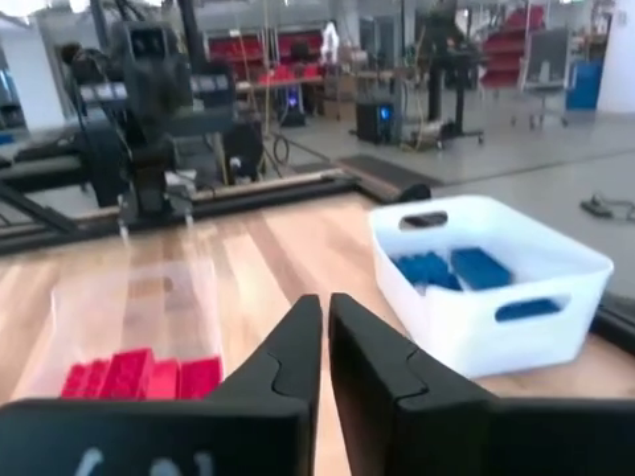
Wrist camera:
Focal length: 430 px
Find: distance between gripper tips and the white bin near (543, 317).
0.271 m
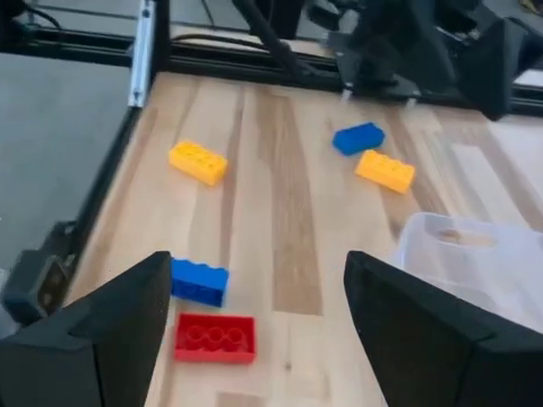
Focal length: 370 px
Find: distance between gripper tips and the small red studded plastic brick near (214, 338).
0.202 m
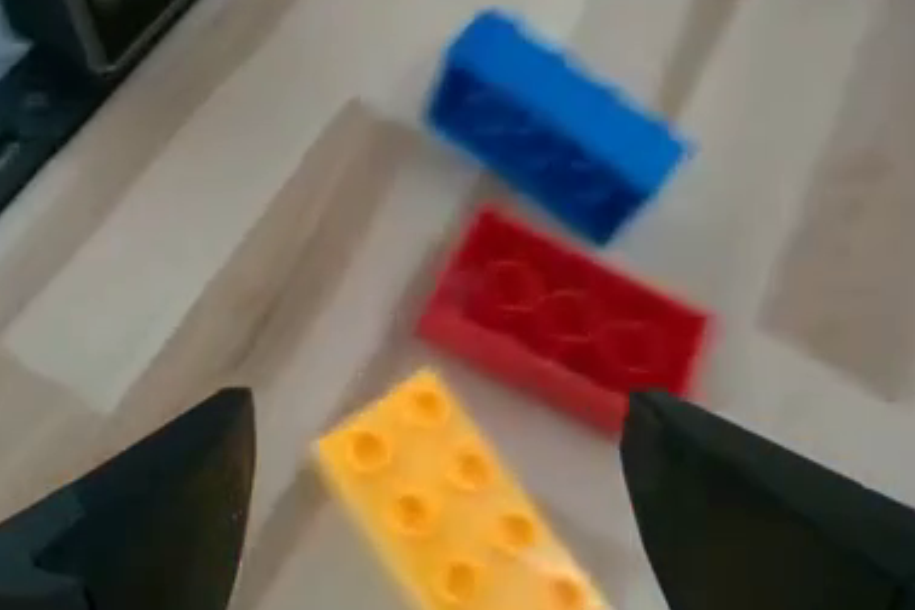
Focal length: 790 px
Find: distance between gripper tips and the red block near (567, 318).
0.081 m
